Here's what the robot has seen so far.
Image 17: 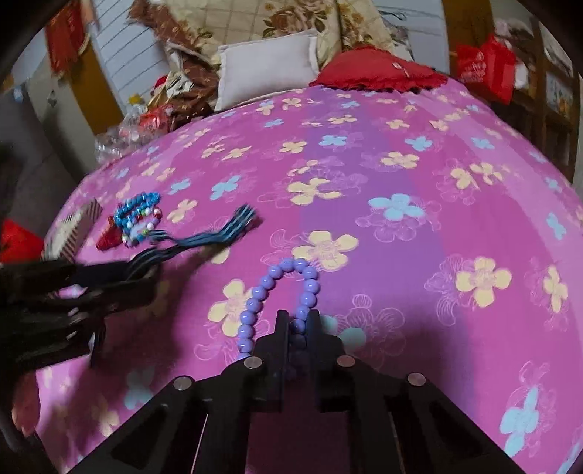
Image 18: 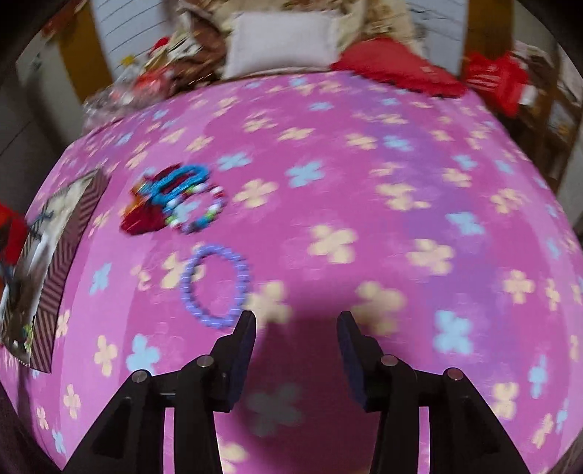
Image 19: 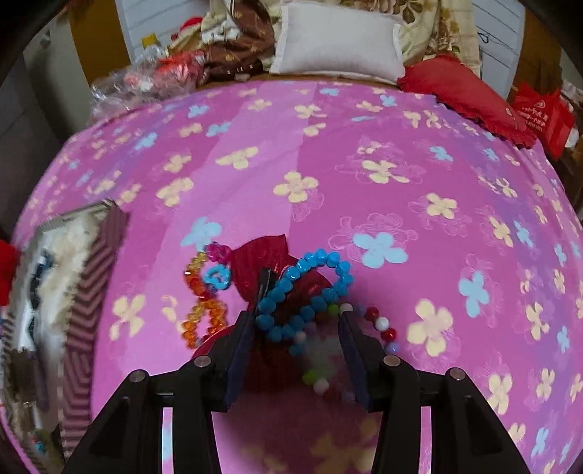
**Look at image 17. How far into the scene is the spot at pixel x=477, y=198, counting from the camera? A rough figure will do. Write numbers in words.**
one hundred sixty-one millimetres

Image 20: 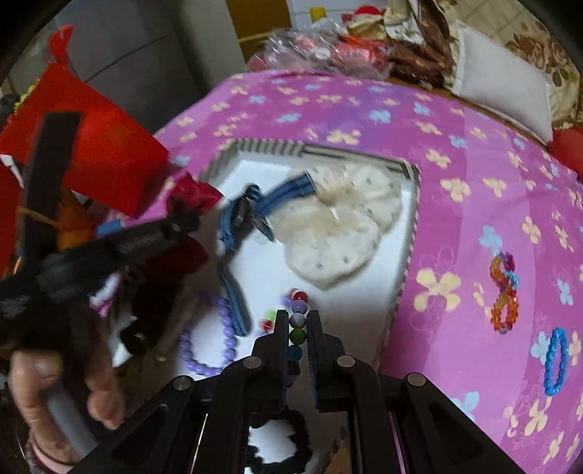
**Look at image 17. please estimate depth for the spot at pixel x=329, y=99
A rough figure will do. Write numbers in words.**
four hundred forty-two millimetres

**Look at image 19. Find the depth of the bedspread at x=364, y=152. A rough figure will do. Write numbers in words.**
two hundred forty-three millimetres

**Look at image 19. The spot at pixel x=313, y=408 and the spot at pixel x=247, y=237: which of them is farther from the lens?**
the spot at pixel x=247, y=237

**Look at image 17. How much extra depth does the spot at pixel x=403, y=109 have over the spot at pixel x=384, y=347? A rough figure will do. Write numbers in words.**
two hundred twenty-seven millimetres

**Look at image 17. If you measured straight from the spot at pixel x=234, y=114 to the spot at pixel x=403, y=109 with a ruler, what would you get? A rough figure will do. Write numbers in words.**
four hundred three millimetres

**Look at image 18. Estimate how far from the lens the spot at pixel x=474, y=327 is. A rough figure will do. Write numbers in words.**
one hundred thirty-two millimetres

